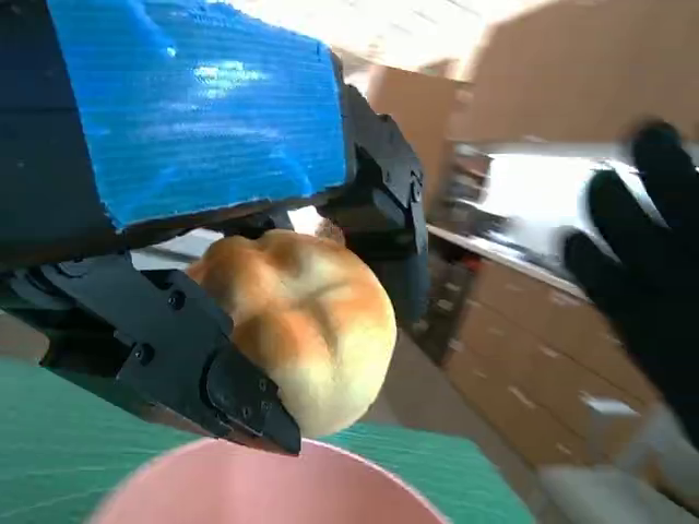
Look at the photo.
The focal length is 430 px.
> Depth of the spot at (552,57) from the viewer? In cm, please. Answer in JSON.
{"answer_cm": 232}
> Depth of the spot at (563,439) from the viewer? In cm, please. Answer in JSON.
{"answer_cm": 165}
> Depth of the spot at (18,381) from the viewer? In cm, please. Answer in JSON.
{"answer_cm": 40}
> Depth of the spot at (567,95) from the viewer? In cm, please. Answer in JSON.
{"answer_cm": 216}
